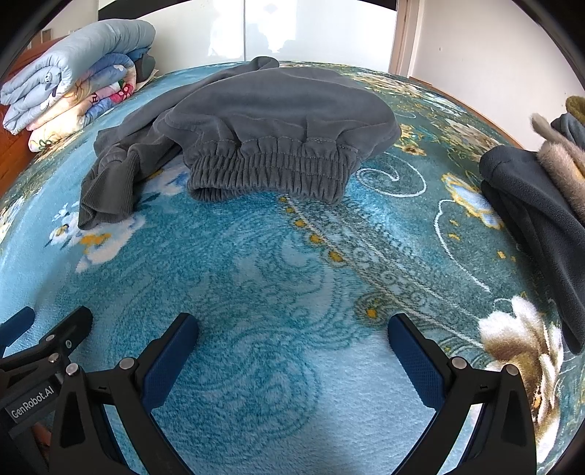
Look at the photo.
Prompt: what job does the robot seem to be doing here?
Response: probably folding or tidying laundry

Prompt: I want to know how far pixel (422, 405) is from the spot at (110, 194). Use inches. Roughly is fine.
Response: about 10 inches

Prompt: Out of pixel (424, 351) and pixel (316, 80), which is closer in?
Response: pixel (424, 351)

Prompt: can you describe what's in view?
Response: a dark grey piece of clothing with a gathered, stretchy-looking band lies on a blue and teal floral bed cover. there's a stack of folded bedding at the back left and more dark fabric along the right edge. black gripper fingers show at the bottom of the picture.

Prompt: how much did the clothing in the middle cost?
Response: i can't tell its price from a photo.

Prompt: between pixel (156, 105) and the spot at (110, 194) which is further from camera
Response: pixel (156, 105)

